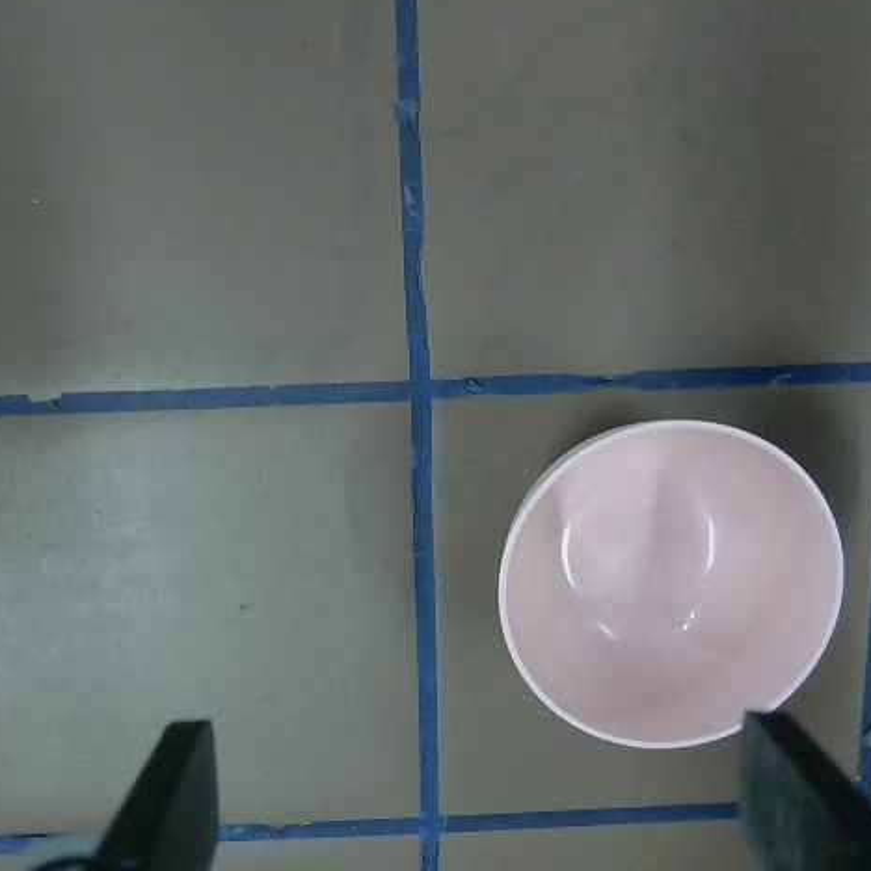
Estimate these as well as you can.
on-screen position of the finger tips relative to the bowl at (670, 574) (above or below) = below
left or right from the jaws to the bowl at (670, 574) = right
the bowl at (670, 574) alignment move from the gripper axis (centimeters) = 12.1 right; 4.4 down
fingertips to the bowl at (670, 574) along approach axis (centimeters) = 27.6
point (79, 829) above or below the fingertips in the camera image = below
